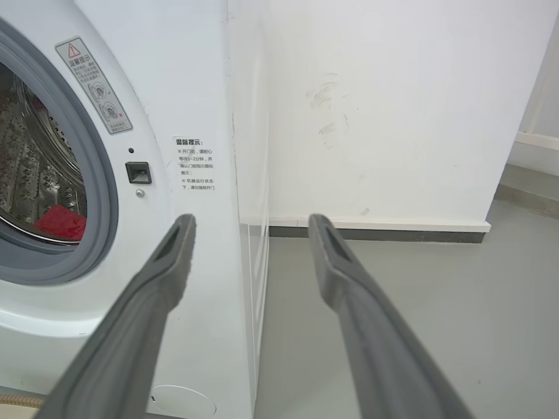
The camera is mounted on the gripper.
Measured point to point, the white wall at x=388, y=105 and pixel x=279, y=66 are 30.6 cm apart.
The distance from the camera to the white wall at x=388, y=105 comes out to 78.6 cm.
Of pixel x=440, y=84 and pixel x=102, y=59, the more distant from the viewpoint is pixel x=440, y=84.
